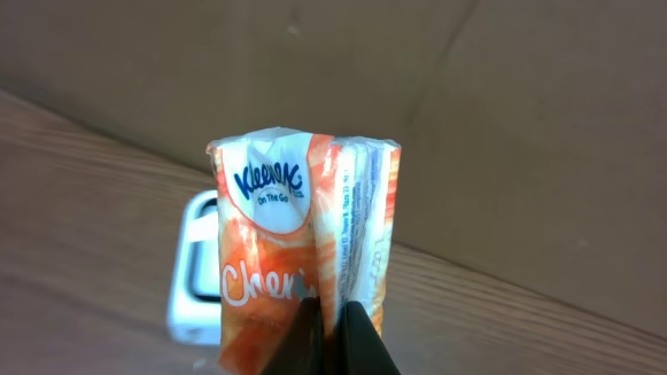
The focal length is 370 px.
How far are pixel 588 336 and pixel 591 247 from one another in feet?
0.46

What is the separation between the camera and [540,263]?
1.239 feet

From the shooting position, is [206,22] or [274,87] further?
[274,87]

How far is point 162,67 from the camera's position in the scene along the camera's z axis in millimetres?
318

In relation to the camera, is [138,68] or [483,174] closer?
[483,174]

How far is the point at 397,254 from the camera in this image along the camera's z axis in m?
0.42

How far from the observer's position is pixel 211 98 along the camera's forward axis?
0.33 metres

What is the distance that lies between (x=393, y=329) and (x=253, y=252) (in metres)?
0.31

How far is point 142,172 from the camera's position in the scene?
416 mm

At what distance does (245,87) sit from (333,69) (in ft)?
0.28

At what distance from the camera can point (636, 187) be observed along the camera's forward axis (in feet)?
0.87

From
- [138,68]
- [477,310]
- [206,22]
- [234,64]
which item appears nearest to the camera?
[206,22]

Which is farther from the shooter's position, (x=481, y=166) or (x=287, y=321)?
(x=481, y=166)

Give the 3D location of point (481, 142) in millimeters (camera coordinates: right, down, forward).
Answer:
(111, -34, 277)

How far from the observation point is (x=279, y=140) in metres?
0.10

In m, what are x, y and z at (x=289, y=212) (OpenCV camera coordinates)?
(-0.011, 0.007, 0.099)

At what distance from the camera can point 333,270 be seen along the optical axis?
90 millimetres

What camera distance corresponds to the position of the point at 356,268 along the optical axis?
100mm

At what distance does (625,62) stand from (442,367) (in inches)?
11.79

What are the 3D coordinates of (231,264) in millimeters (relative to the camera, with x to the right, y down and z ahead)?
(-30, 23, 110)

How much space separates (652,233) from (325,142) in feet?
1.11

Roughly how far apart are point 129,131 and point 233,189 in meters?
0.39

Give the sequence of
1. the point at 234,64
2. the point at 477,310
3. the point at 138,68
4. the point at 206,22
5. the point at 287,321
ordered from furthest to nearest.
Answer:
the point at 477,310, the point at 138,68, the point at 234,64, the point at 206,22, the point at 287,321
